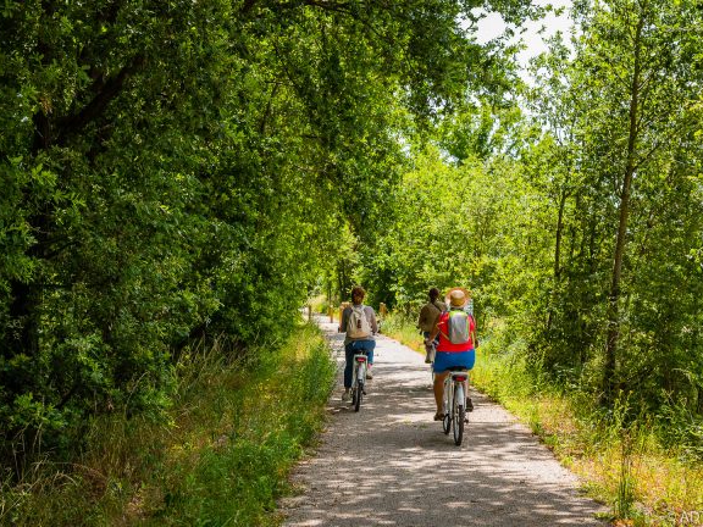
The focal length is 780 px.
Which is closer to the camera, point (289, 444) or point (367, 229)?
point (289, 444)

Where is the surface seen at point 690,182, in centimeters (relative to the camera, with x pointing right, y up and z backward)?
(533, 128, -1206)

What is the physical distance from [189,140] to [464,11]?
15.5 feet

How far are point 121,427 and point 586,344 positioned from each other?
968cm

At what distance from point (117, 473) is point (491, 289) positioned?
13.5 m

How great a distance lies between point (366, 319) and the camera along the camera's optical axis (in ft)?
44.2

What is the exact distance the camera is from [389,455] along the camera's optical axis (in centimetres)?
941

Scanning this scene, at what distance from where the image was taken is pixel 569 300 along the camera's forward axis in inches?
573

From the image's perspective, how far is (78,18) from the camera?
679 centimetres

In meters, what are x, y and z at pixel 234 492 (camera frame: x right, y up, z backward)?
(-1.02, -2.00, -6.92)

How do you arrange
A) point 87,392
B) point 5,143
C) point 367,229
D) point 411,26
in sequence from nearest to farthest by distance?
point 5,143 → point 87,392 → point 411,26 → point 367,229

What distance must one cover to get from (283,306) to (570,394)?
761 cm

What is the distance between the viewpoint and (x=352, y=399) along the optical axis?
14.1 m

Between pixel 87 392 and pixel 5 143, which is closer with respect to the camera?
pixel 5 143

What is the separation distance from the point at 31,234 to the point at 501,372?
11.9m

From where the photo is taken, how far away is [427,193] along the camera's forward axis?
39.8 m

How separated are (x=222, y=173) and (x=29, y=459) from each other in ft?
21.3

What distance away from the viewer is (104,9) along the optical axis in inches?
274

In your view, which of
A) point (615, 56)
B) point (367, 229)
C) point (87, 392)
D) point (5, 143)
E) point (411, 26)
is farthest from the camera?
point (367, 229)

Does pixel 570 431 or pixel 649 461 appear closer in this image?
pixel 649 461

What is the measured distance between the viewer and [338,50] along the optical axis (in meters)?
12.9

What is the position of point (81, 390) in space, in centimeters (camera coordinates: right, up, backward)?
(-249, -118, -738)

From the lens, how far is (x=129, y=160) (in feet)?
23.8
